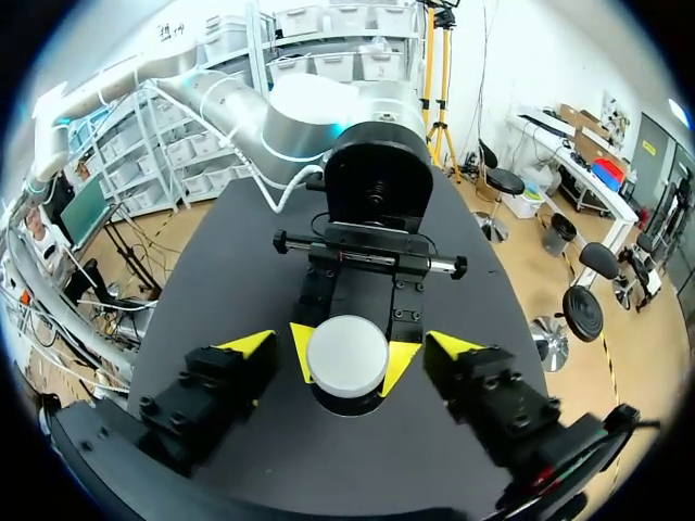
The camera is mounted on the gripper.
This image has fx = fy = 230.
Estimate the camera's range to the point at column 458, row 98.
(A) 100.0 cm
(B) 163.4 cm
B
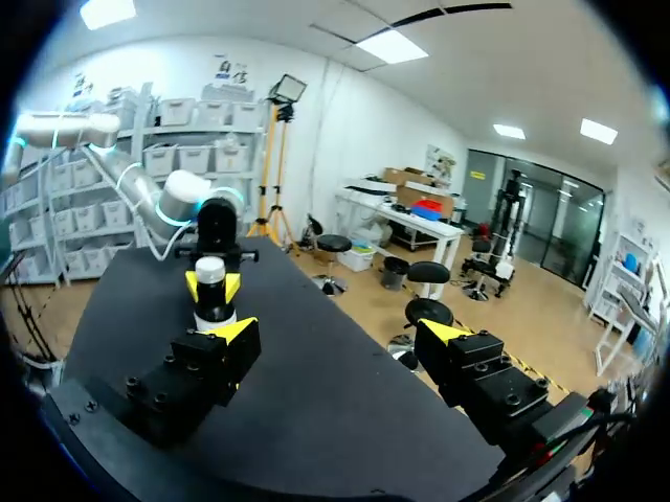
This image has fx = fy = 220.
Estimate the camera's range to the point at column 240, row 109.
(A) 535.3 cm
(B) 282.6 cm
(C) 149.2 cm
C
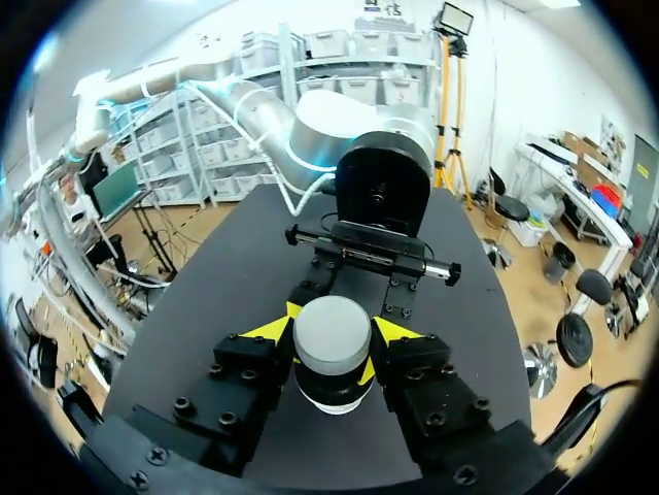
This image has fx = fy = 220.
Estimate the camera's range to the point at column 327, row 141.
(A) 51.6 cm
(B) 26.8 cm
B
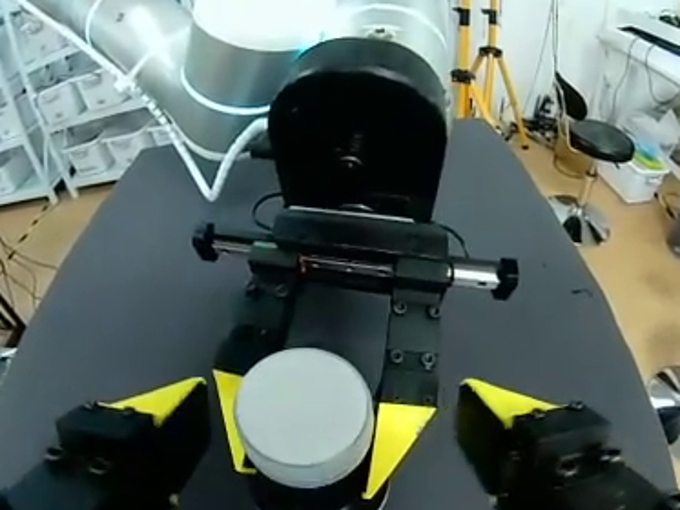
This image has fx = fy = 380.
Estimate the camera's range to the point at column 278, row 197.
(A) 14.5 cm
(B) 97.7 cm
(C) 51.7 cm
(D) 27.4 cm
C
